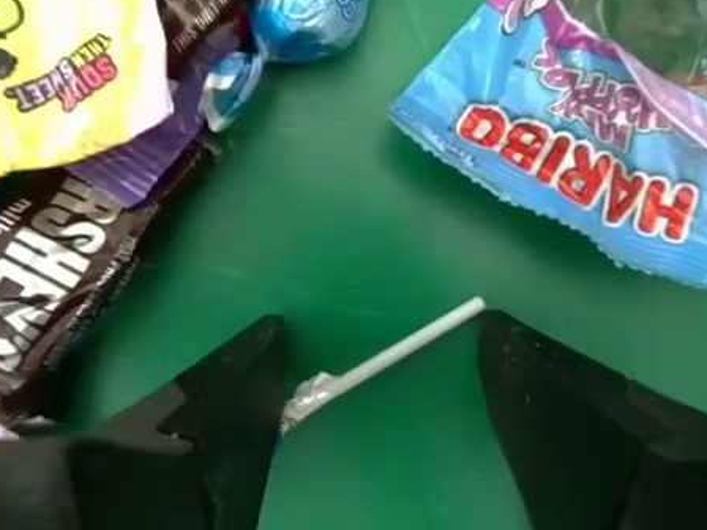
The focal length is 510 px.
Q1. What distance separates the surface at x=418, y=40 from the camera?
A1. 10.8 centimetres

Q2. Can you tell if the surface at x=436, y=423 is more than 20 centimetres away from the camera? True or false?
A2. False

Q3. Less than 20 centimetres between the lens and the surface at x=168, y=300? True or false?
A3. True

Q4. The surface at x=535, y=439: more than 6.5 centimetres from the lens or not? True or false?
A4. True

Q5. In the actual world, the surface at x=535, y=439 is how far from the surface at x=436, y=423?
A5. 3.0 centimetres

